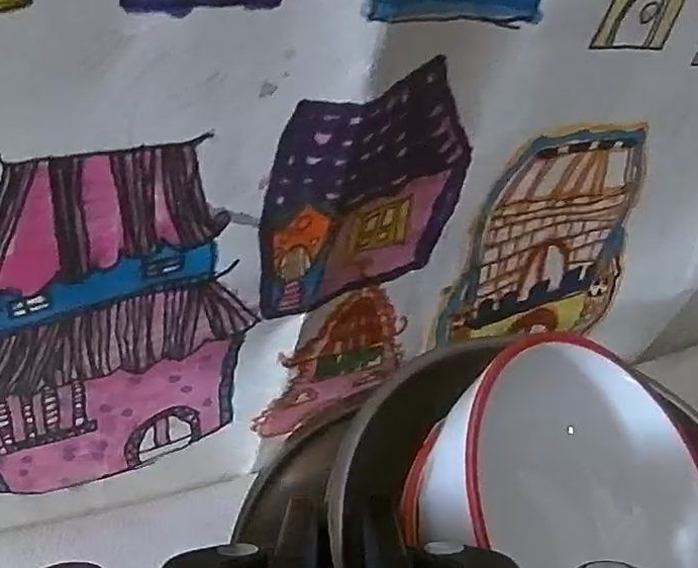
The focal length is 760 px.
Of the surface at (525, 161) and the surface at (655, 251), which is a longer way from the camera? the surface at (655, 251)
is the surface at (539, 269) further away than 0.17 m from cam yes
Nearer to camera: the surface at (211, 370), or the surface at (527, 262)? the surface at (211, 370)
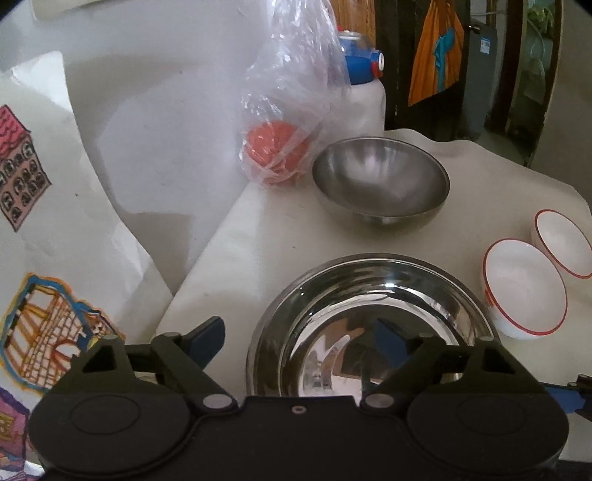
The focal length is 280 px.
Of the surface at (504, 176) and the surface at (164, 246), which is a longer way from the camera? the surface at (504, 176)
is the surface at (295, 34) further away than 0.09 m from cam yes
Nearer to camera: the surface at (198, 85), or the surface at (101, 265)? the surface at (101, 265)
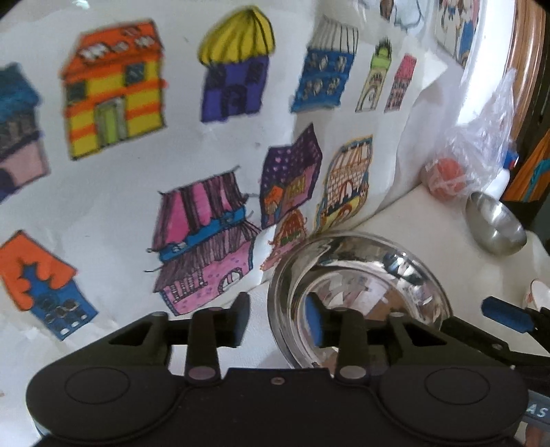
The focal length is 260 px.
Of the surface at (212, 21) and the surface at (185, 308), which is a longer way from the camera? the surface at (185, 308)
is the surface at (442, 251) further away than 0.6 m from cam no
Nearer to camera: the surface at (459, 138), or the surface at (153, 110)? the surface at (153, 110)
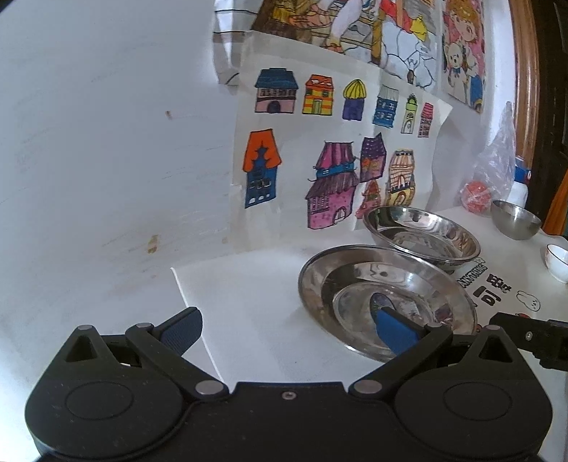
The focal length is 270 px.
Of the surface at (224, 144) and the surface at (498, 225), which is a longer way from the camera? the surface at (498, 225)
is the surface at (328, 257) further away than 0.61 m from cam no
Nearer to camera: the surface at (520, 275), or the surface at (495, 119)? the surface at (520, 275)
